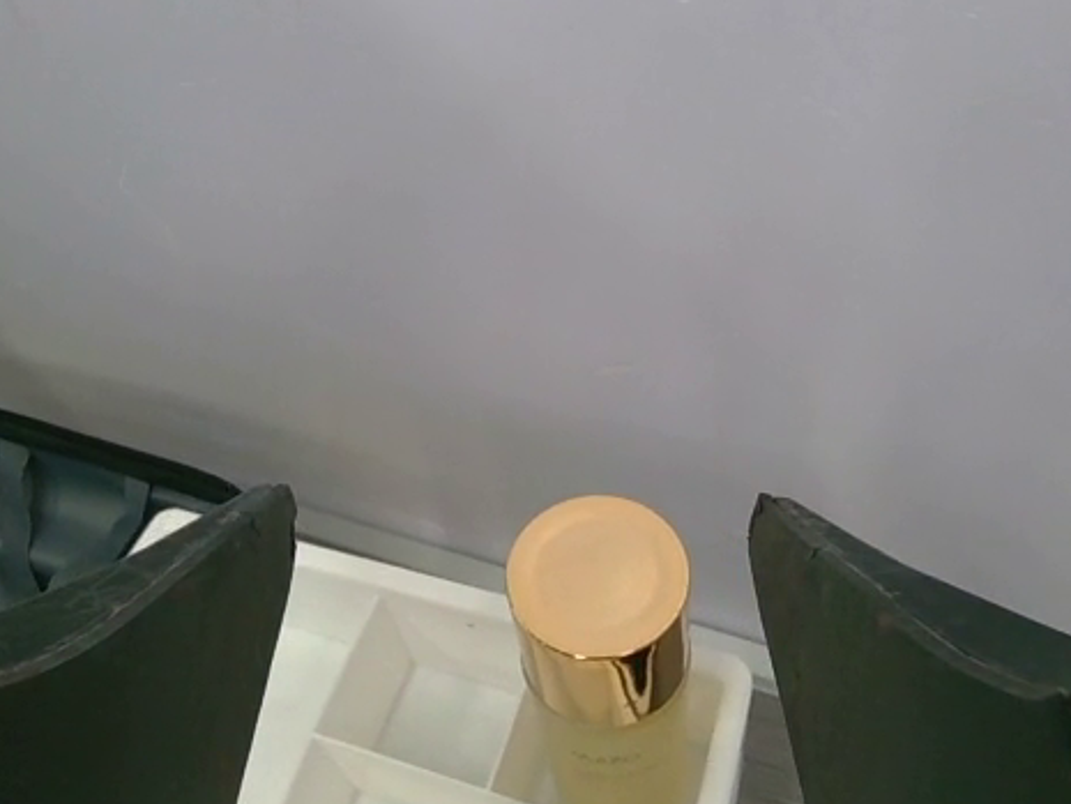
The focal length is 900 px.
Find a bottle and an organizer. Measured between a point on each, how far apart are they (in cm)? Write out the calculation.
Bottle: at (599, 565), depth ≈ 19.9 cm
Organizer: at (399, 795), depth ≈ 30.7 cm
Difference across the image ≈ 12.0 cm
Depth difference = 30.7 − 19.9 = 10.8 cm
Distance = √(difference across the image² + depth difference²) = √(12.0² + 10.8²) = 16.1 cm
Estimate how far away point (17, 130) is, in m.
0.48
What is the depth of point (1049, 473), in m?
0.38
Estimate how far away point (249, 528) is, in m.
0.12
